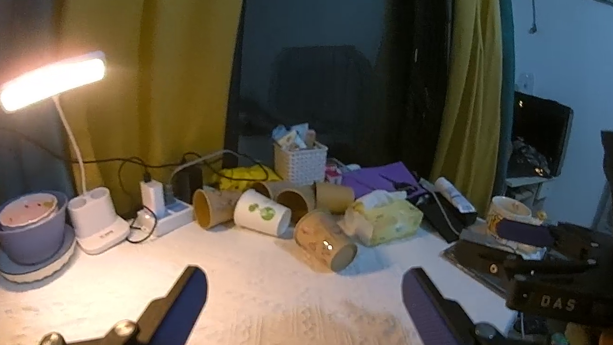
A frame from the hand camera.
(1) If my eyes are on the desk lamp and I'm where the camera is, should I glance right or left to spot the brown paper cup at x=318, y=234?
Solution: right
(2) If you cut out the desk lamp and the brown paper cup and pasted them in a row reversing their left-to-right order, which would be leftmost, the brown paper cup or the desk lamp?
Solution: the brown paper cup
